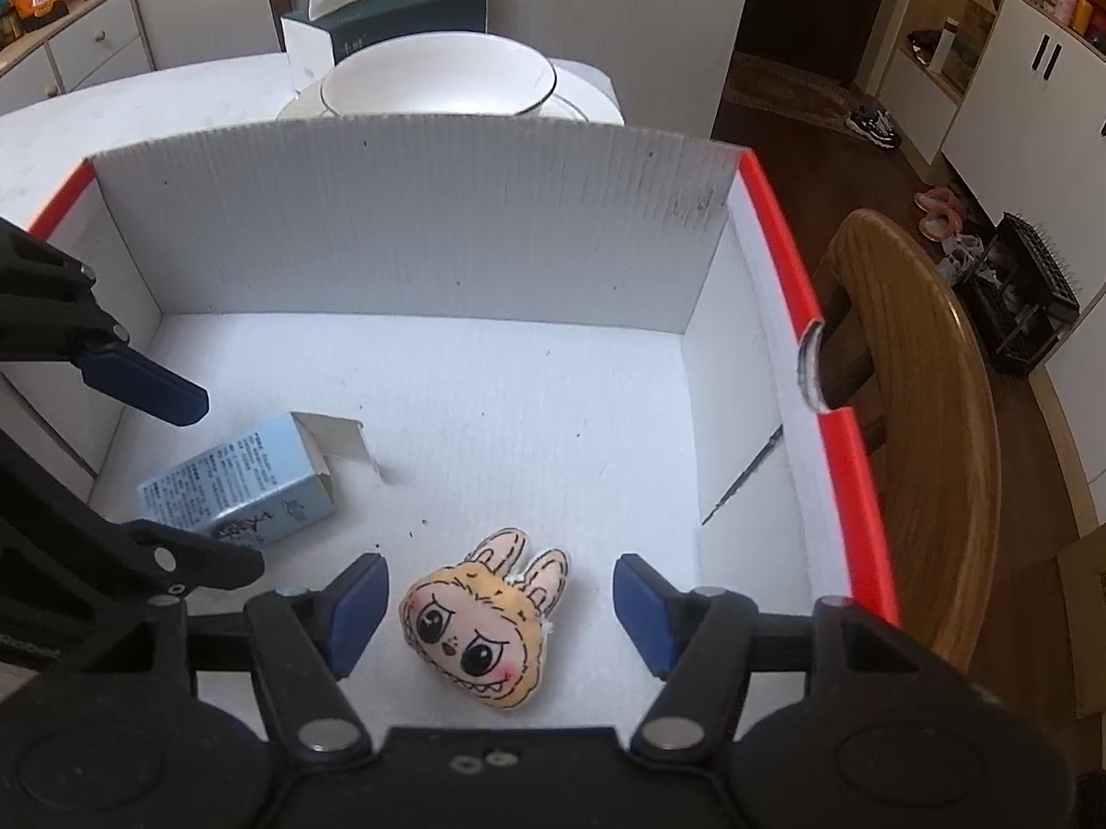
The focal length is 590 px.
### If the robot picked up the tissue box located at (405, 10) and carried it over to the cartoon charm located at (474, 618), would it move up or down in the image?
down

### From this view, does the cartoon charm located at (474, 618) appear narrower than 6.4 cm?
Yes

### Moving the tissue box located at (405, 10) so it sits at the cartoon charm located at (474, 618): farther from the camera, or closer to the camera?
closer

